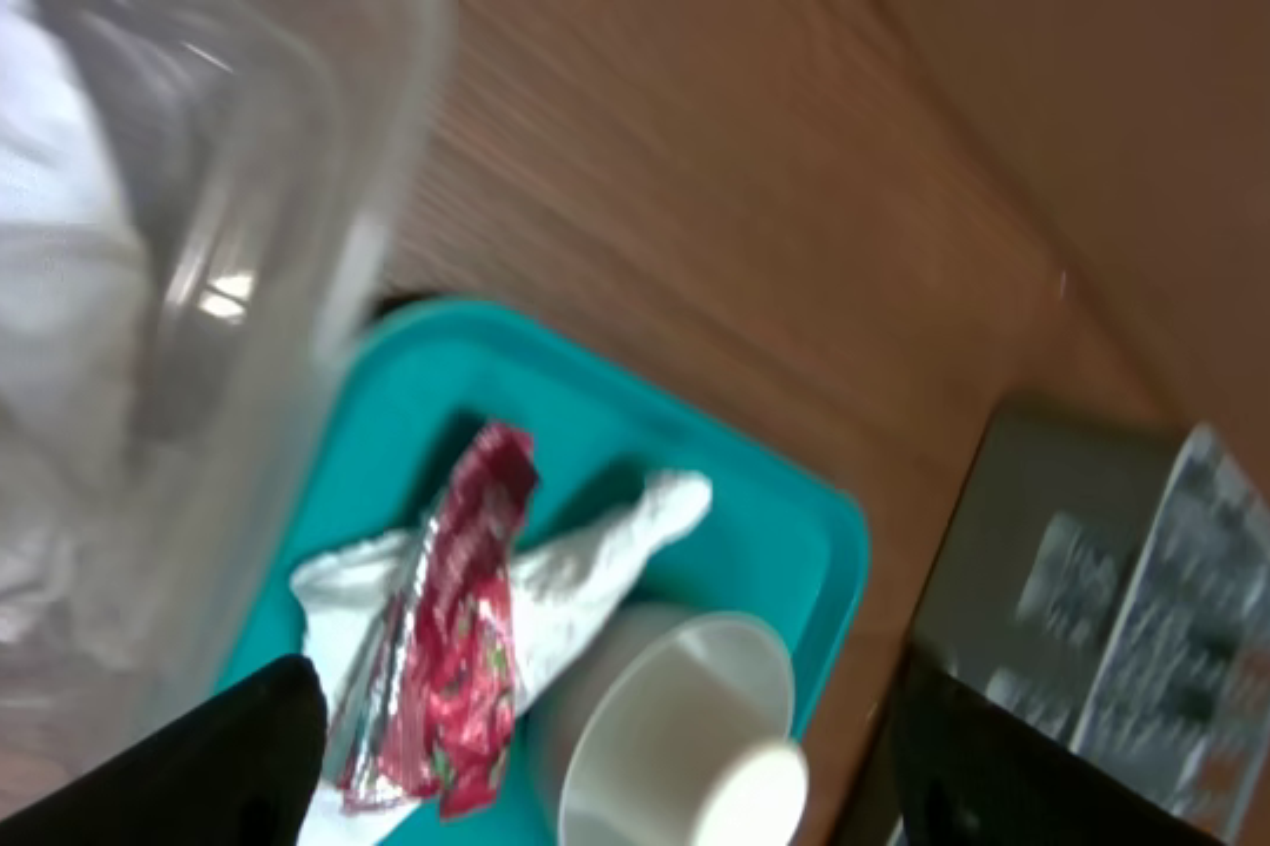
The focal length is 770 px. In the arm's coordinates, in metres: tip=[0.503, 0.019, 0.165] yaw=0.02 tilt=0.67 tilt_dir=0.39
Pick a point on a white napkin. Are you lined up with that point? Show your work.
White napkin: pixel (575, 574)
Where the gripper would land, going straight down: (279, 435)
Gap right in the picture ≈ 0.092 m
Gap up in the picture ≈ -0.061 m
Picture right, in the arm's axes = (cos(yaw), sin(yaw)) = (cos(0.02), sin(0.02)) = (1.000, 0.020)
Picture up, in the arm's axes = (-sin(yaw), cos(yaw)) = (-0.020, 1.000)
Move = gap right × picture right + gap up × picture up = 0.092 × (1.000, 0.020) + (-0.061) × (-0.020, 1.000) = (0.093, -0.059) m
Target = tip + move = (0.503, 0.019) + (0.093, -0.059) = (0.596, -0.040) m
Length of the move = √(0.093² + (-0.059)²) = 0.110 m
Lined up (within 0.02 m)? 0.110 ≥ 0.02, so no
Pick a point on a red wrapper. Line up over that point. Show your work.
Red wrapper: pixel (429, 713)
Where the gripper would land, going straight down: (279, 435)
Gap right in the picture ≈ 0.035 m
Gap up in the picture ≈ -0.098 m
Picture right, in the arm's axes = (cos(yaw), sin(yaw)) = (cos(0.02), sin(0.02)) = (1.000, 0.020)
Picture up, in the arm's axes = (-sin(yaw), cos(yaw)) = (-0.020, 1.000)
Move = gap right × picture right + gap up × picture up = 0.035 × (1.000, 0.020) + (-0.098) × (-0.020, 1.000) = (0.037, -0.097) m
Target = tip + move = (0.503, 0.019) + (0.037, -0.097) = (0.540, -0.078) m
Length of the move = √(0.037² + (-0.097)²) = 0.104 m
Lined up already (within 0.02 m)? 0.104 ≥ 0.02, so no
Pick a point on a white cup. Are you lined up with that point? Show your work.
White cup: pixel (669, 767)
Where the gripper would land, going straight down: (279, 435)
Gap right in the picture ≈ 0.100 m
Gap up in the picture ≈ -0.117 m
Picture right, in the arm's axes = (cos(yaw), sin(yaw)) = (cos(0.02), sin(0.02)) = (1.000, 0.020)
Picture up, in the arm's axes = (-sin(yaw), cos(yaw)) = (-0.020, 1.000)
Move = gap right × picture right + gap up × picture up = 0.100 × (1.000, 0.020) + (-0.117) × (-0.020, 1.000) = (0.102, -0.115) m
Target = tip + move = (0.503, 0.019) + (0.102, -0.115) = (0.605, -0.096) m
Length of the move = √(0.102² + (-0.115)²) = 0.154 m
Lined up (within 0.02 m)? 0.154 ≥ 0.02, so no
